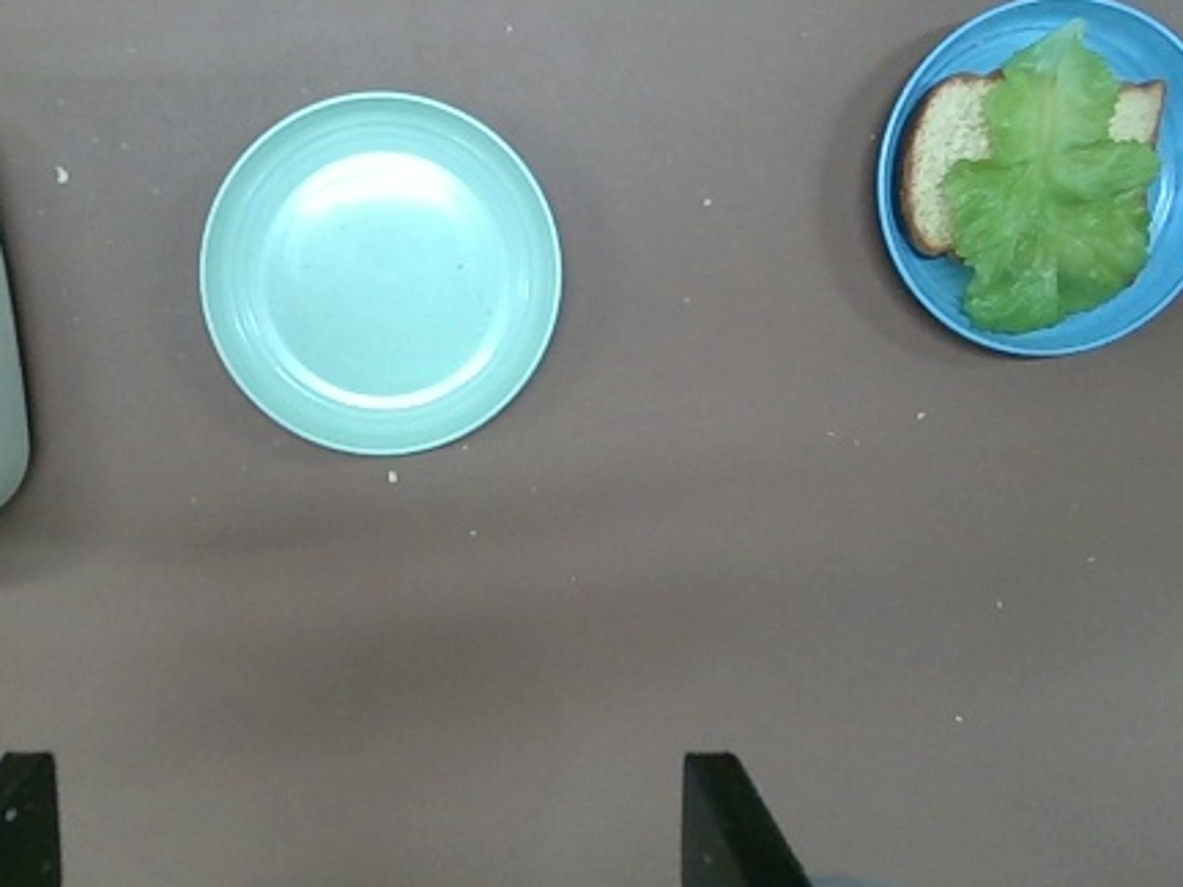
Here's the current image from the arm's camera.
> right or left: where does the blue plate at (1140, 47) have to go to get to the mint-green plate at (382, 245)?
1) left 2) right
1
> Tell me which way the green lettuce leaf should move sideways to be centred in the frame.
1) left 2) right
1
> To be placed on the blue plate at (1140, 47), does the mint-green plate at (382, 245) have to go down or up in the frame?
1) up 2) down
1
